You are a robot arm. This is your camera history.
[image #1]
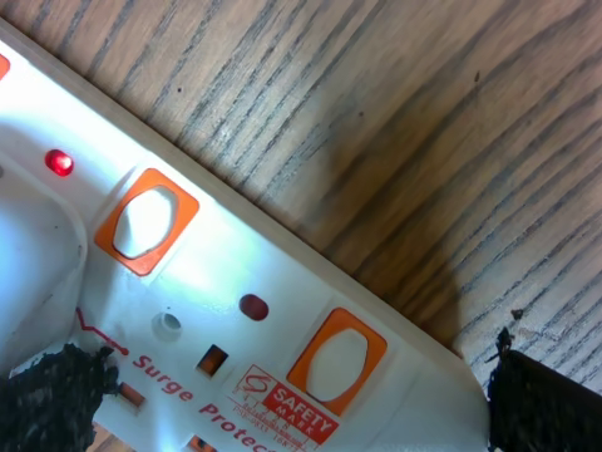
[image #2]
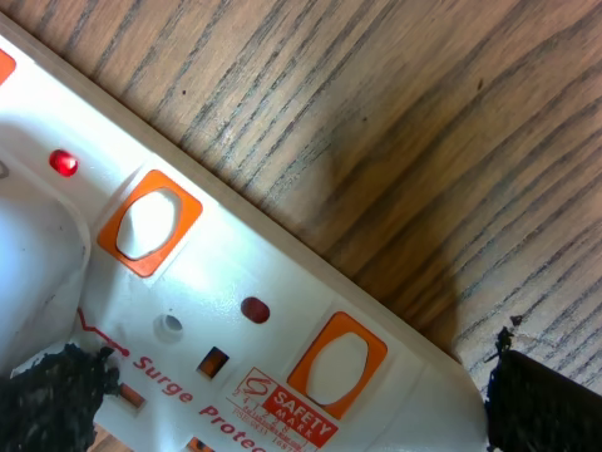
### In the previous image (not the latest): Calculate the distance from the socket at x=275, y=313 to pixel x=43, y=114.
7 centimeters.

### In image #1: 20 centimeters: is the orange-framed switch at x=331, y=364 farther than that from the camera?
No.

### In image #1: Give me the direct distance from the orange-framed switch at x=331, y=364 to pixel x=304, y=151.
5 centimeters.

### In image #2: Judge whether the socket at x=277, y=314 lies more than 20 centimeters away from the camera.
No.

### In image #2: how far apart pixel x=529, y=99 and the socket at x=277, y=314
8 centimeters.

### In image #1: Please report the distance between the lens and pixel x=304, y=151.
11 centimeters.

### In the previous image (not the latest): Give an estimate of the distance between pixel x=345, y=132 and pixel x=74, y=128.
7 centimeters.

